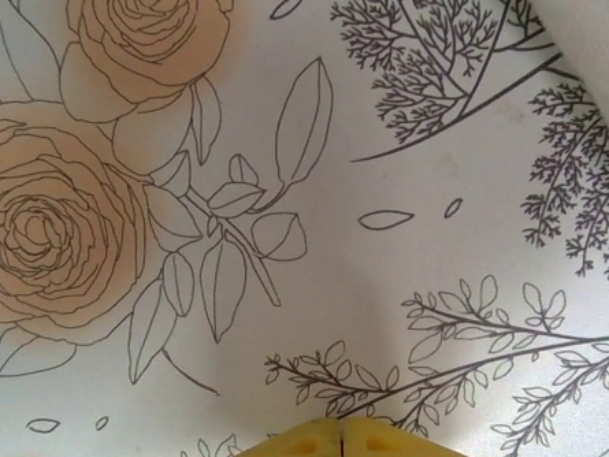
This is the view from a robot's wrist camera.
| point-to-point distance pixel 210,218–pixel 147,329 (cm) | 2 |
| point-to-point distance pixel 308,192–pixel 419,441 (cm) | 4 |
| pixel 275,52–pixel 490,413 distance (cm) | 7 |
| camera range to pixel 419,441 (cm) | 8 |
